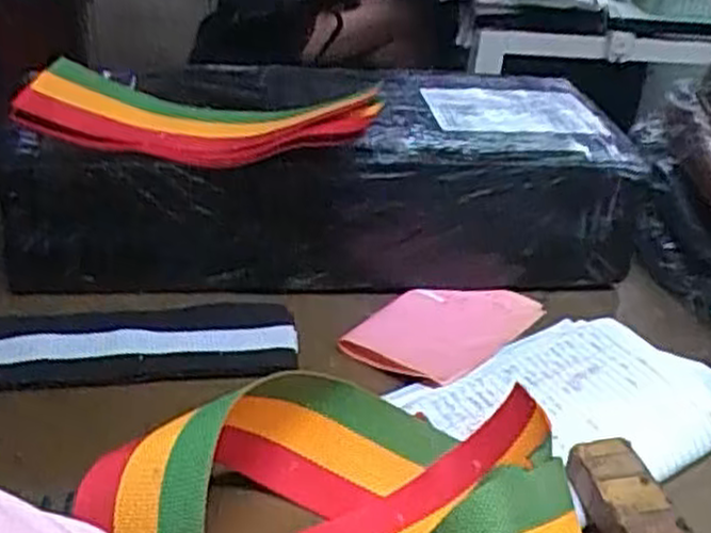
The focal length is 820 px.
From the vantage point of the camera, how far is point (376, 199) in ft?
2.109

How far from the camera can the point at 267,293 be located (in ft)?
2.234

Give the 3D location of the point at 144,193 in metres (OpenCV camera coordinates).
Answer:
(-0.165, -0.057, 0.644)

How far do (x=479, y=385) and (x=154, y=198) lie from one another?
0.291 m

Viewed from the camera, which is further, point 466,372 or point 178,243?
point 178,243

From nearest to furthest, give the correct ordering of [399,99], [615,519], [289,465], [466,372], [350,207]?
1. [615,519]
2. [289,465]
3. [466,372]
4. [350,207]
5. [399,99]

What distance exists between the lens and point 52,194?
657mm

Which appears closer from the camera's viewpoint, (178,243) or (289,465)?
(289,465)

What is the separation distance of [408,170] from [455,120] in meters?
0.111

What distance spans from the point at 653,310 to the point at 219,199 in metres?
0.379

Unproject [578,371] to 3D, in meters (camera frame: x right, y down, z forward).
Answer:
(0.157, 0.074, 0.574)

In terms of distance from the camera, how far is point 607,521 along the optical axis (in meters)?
0.448

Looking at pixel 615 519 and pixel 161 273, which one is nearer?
pixel 615 519

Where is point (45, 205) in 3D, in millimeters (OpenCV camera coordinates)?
(-249, -49, 662)

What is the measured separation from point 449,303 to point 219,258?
0.638ft

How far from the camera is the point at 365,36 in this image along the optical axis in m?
2.371

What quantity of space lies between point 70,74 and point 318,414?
1.222ft

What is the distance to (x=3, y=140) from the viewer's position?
64.2 centimetres

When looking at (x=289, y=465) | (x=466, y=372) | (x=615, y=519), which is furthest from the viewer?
(x=466, y=372)

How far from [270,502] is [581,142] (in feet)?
1.313

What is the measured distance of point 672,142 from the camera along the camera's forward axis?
31.27 inches

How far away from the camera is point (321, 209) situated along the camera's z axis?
2.113 ft

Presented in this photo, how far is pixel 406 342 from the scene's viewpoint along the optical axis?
0.592 meters
